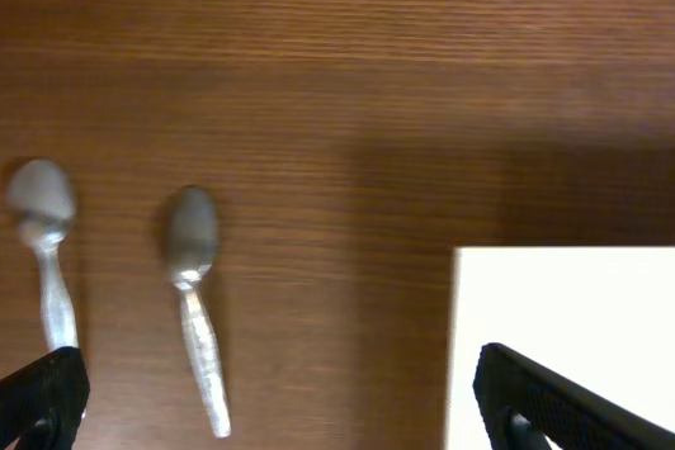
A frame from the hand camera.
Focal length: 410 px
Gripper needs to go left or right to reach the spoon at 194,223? left
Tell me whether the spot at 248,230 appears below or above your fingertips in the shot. Above.
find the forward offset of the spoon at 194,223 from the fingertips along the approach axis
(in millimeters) Approx. 107 mm.
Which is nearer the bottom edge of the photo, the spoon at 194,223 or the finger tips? The finger tips.
